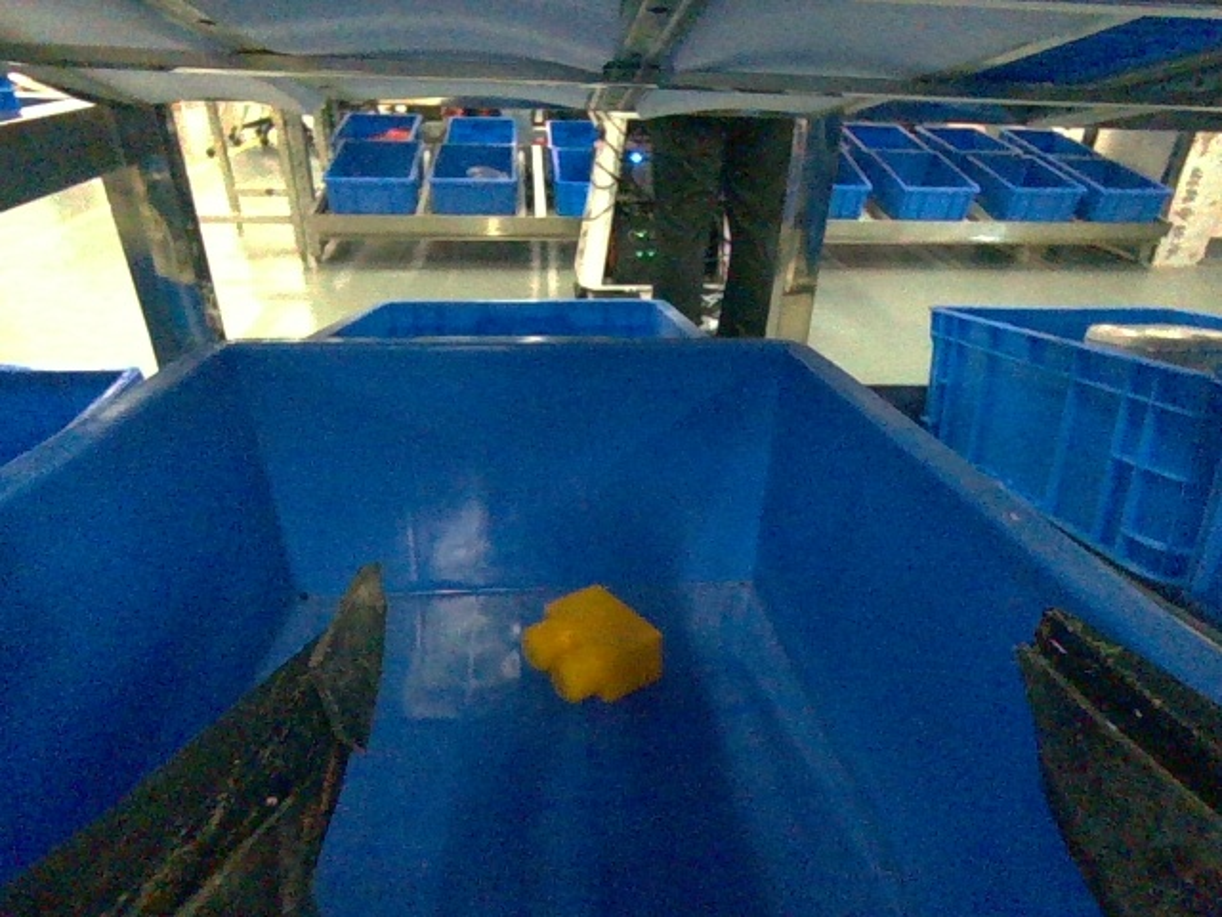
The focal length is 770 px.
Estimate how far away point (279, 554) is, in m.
0.480
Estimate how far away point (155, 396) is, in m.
0.359
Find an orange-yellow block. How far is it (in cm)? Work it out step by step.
Location: (596, 648)
Edge pixels: (549, 603), (634, 688)
Apparent span = sqrt((634 - 549)^2 + (688 - 603)^2) = 120 px
Real span ≈ 7.0 cm
Distance = focal length * real span / apparent span = 770 * 7.0 / 120 = 44.9 cm
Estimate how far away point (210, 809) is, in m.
0.067
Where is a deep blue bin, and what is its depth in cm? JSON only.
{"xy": [825, 755], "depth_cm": 38.1}
